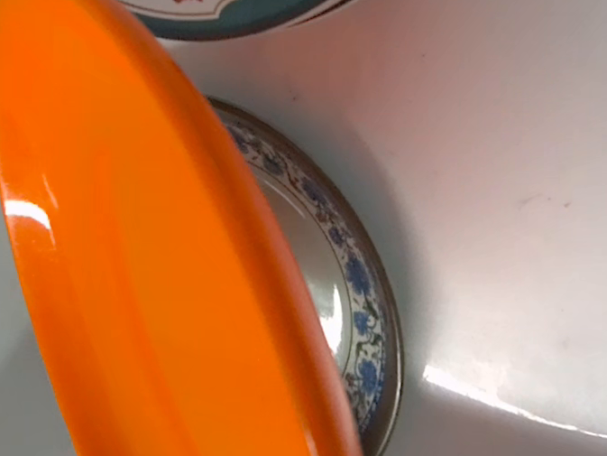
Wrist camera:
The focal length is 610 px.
The spot at (x=557, y=28) — depth? No need to be exact. Tell me briefly. -> Roughly 0.15m from the viewpoint.
depth from camera for the spot at (x=211, y=172)
No need to be exact. Tell me briefly. -> The depth is 0.08m.
The spot at (x=120, y=364) to the spot at (x=592, y=436), how far? No need to be exact. Tell me briefly. -> Somewhere around 0.14m.
What is the depth value of the spot at (x=592, y=436)? No need to be exact. Tell me briefly. -> 0.19m from the camera.
I want to know how far the spot at (x=122, y=39) is from the camera. No need to be exact. Tell me briefly. -> It's roughly 0.09m from the lens.
How distant is the spot at (x=122, y=39) from the spot at (x=22, y=145)? No need to be exact. Tell me briefly. -> Roughly 0.08m.
I'd like the distance from the camera to the spot at (x=120, y=364). No need to be exact. Tell me briefly. -> 0.17m or so.
Quick check: how far is the spot at (x=0, y=342) from the spot at (x=557, y=28)? No need to be exact. Tell me briefly. -> I'd say 0.23m.
